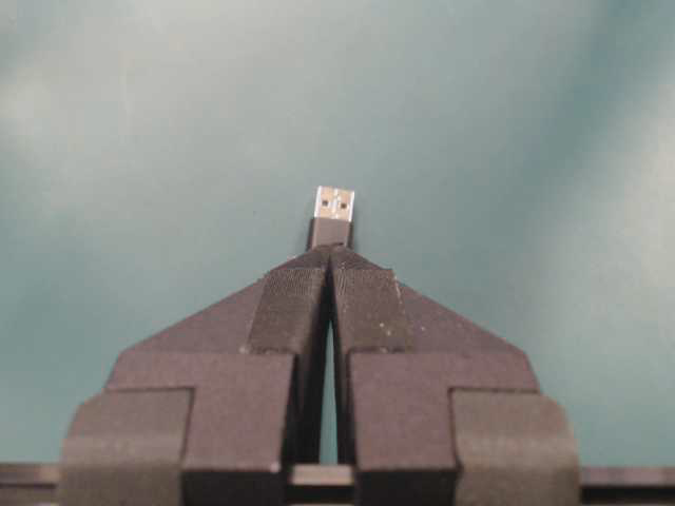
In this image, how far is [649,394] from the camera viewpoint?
191 mm

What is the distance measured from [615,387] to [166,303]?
0.127m

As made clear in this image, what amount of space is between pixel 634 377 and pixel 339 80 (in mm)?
125

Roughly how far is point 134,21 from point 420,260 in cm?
11.7

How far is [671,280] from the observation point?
205 mm

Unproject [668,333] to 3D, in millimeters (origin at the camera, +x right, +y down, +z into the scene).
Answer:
(97, 21, 198)

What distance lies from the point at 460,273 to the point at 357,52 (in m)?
0.081

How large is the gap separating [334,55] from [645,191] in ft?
0.352

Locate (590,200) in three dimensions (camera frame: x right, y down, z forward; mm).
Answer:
(79, -19, 212)

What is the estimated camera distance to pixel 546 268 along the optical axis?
0.204 metres

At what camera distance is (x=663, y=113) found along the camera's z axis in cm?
22.3

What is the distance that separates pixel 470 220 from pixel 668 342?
6.6 centimetres

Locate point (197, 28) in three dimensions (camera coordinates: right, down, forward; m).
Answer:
(-0.043, -0.074, 0.217)

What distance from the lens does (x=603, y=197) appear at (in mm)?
212

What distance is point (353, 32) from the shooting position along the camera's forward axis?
0.742 ft

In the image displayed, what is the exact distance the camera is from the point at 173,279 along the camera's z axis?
0.189 meters

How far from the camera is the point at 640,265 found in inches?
8.17

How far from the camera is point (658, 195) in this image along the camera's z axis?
0.700ft
